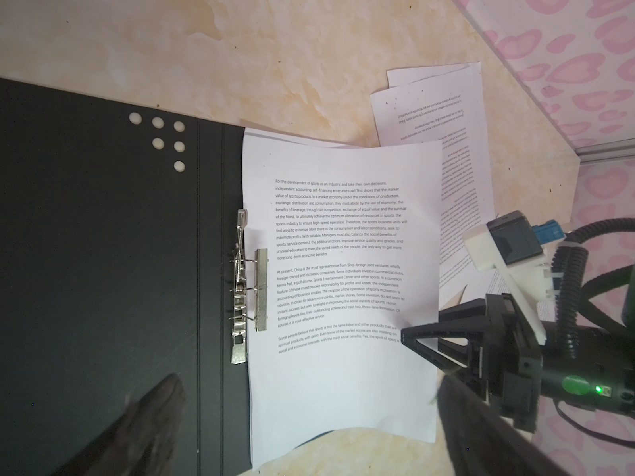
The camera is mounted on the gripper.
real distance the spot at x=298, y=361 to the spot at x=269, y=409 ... 0.05m
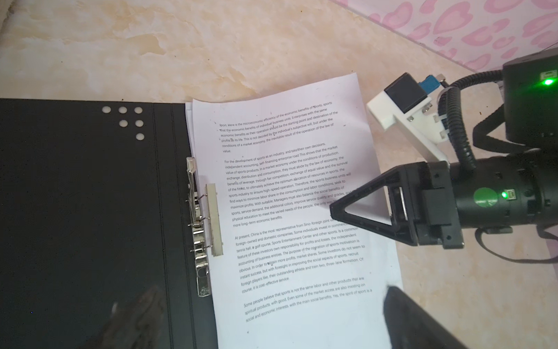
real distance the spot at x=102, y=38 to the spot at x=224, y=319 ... 0.32m
